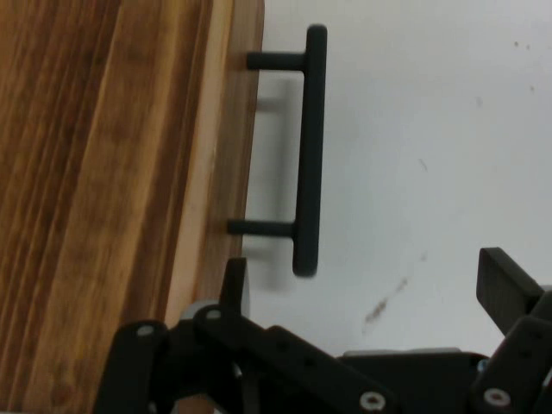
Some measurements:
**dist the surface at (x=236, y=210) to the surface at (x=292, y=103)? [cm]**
12.4

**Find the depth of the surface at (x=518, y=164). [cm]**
36.4

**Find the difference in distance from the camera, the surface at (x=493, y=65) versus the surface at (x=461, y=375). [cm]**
29.3

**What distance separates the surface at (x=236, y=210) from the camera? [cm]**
31.9

